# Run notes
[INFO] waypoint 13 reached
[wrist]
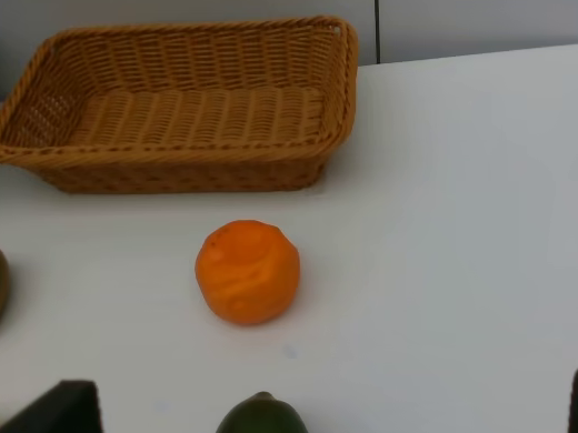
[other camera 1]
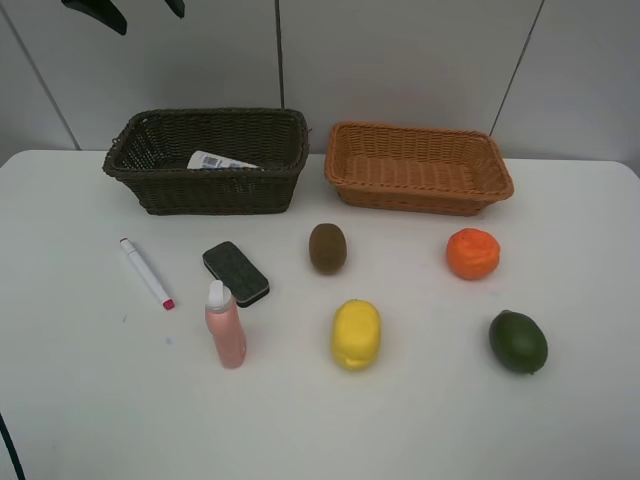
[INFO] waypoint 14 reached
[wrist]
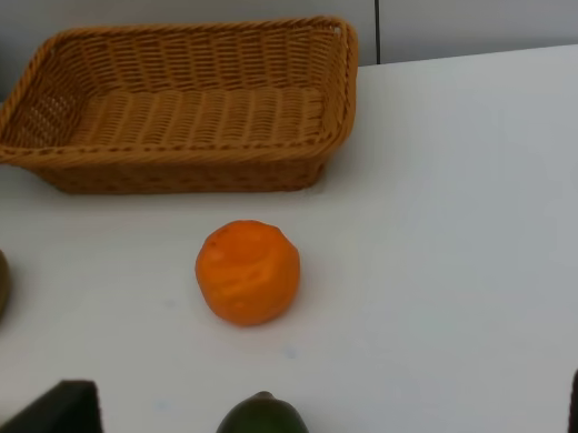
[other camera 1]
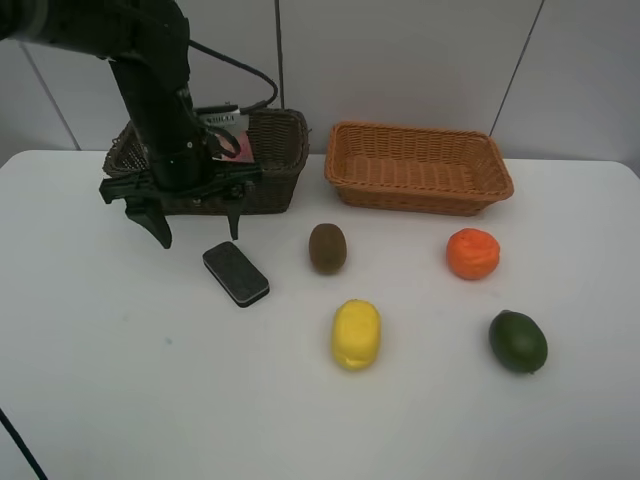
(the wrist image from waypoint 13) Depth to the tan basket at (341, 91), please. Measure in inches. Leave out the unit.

21

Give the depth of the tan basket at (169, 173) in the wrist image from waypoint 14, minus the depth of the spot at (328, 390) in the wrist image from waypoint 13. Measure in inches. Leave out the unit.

5

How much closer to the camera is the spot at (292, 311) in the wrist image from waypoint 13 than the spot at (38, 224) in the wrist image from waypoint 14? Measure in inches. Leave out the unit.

4

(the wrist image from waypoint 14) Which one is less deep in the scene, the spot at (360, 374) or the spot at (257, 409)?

spot at (257, 409)

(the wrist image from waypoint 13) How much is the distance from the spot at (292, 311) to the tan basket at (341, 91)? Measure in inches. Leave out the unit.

7

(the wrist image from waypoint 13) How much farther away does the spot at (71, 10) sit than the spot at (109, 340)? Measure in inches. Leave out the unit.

9

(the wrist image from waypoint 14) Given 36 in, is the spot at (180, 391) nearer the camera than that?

Yep

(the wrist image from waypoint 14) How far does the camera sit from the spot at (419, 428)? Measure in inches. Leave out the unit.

16

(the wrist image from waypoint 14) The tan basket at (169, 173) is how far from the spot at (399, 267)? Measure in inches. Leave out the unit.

8

